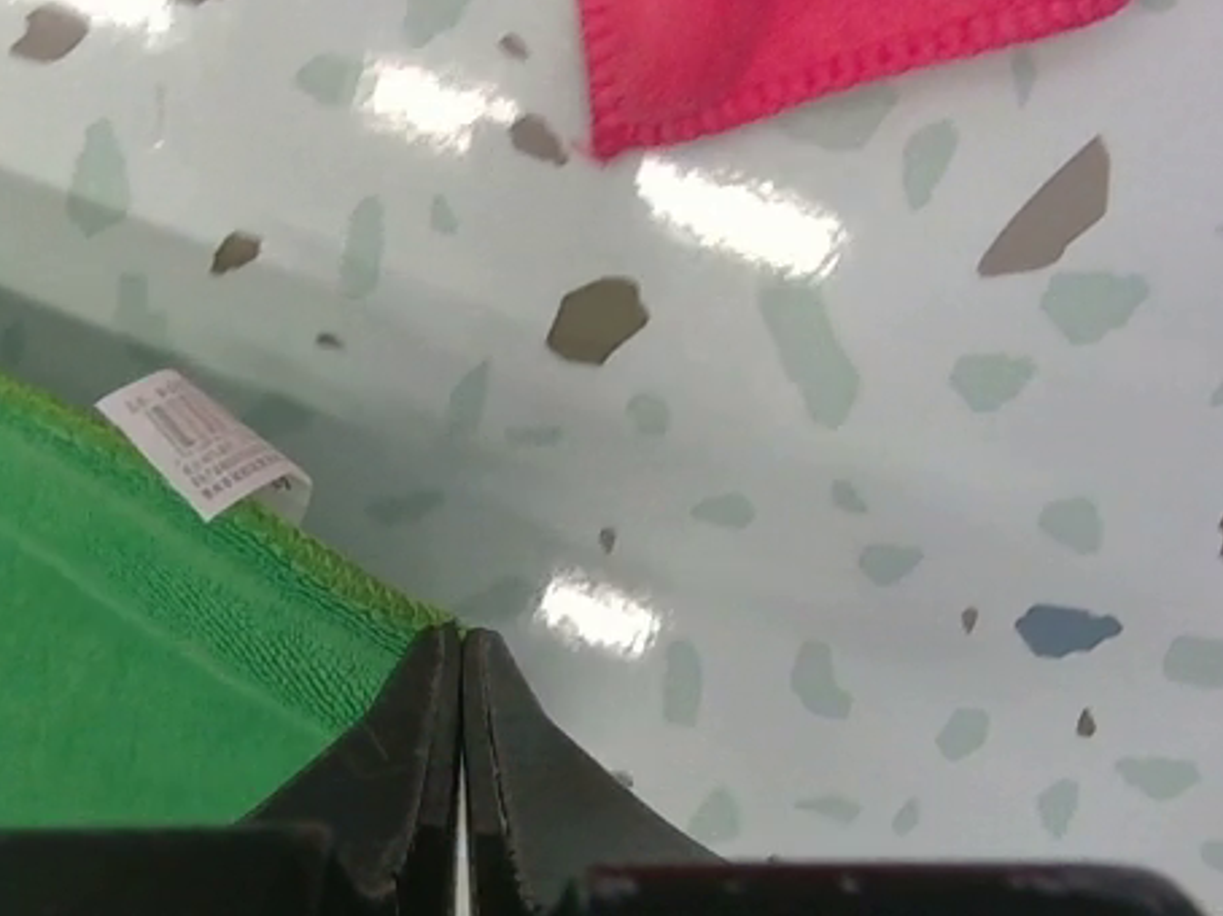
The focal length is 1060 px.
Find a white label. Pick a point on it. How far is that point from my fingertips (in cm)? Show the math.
Where the fingertips would meet: pixel (461, 656), depth ~ 14.9 cm
White label: pixel (219, 464), depth ~ 16.9 cm
Ahead = object depth - fingertip depth = 16.9 - 14.9 = 2.0 cm
Right of the fingertips ~ -3.9 cm
Down from the fingertips ~ -2.8 cm
Distance = sqrt(ahead**2 + right**2 + down**2) = sqrt(2.0**2 + (-3.9)**2 + (-2.8)**2) = 5.2 cm
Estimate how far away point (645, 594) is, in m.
0.209
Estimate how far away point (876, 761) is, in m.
0.218
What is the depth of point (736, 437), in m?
0.198
